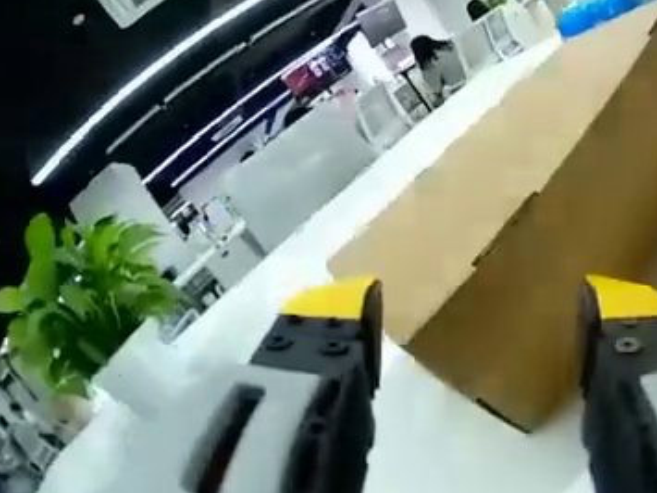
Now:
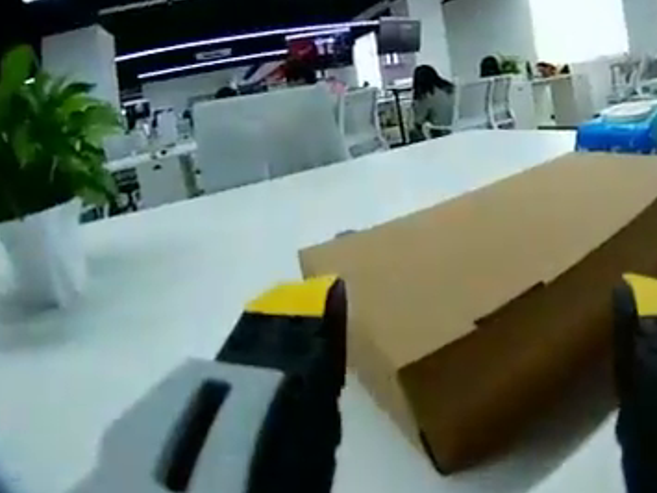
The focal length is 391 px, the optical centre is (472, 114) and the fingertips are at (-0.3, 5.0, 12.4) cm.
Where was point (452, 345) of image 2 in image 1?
[460, 292]
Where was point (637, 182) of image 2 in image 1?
[624, 43]
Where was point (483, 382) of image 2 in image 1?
[520, 319]
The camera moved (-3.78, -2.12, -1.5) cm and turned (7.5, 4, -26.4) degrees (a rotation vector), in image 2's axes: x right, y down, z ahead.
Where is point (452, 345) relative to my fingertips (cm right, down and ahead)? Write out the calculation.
Same point in image 1: (460, 292)
Lens distortion: large, but it mostly cancels out here
Without the rotation = (460, 292) rotated by (-7.5, -4, 26.4) degrees = (335, 326)
Parallax in x = 335 - 452 = -117 px
Pixels from centre = 335 - 472 = -137 px
Depth = (focal length * move right - pixels from centre * move ahead) / parallax = (391 * (-3.78) - (-137) * (-1.5)) / (-117) = (-1477.98 - 205.5) / (-117) = -1683.48 / (-117) = 14.4 cm
Right of the camera: about -0.8 cm
Down from the camera: about 9.8 cm
Offset = (right, down, depth) - fingertips = (-0.8, 9.8, 14.4) - (-0.3, 5.0, 12.4) = (-0.5, 4.8, 2.0) cm
Is that point where the fingertips would close? no
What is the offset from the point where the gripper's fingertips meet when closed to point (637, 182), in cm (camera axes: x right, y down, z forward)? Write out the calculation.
Same point in image 1: (624, 43)
Lens distortion: too large to triangulate
Depth: about 27.5 cm
Right of the camera: about 12.6 cm
Down from the camera: about 5.2 cm
Offset = (right, down, depth) - fingertips = (12.6, 5.2, 27.5) - (-0.3, 5.0, 12.4) = (12.9, 0.2, 15.1) cm
Is that point where the fingertips would close? no
